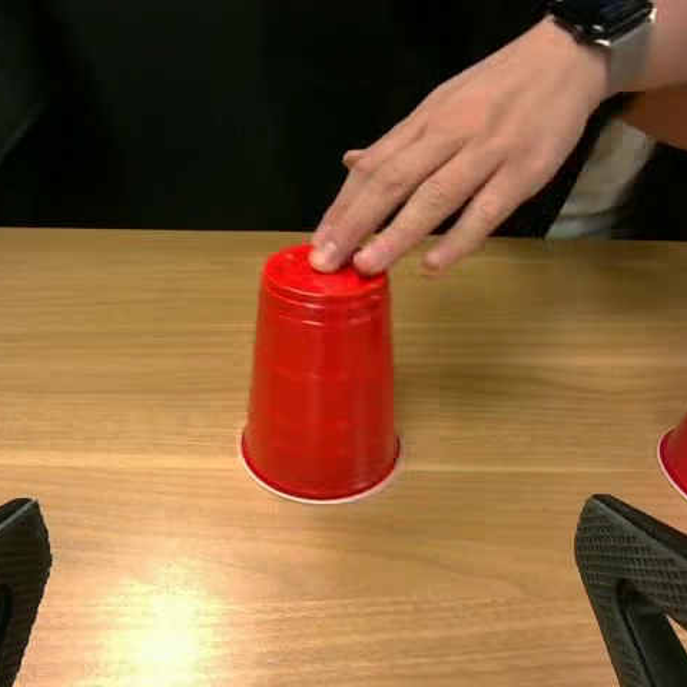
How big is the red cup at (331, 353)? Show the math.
Actual size ≈ 11.9 cm
Endpoints: (313, 500), (342, 270)
Size in pixels = √((342 − 313)² + (500 − 270)²) = 232 px
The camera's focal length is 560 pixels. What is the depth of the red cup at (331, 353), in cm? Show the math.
Depth = focal length × actual size / size in pixels = 560 × 11.9 / 232 = 28.7 cm
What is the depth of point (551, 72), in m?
0.27
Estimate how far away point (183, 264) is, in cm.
54.0
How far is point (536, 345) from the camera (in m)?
0.43
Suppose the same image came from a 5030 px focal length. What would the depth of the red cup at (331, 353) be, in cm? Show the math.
Depth = focal length × actual size / size in pixels = 5030 × 11.9 / 232 = 258.0 cm
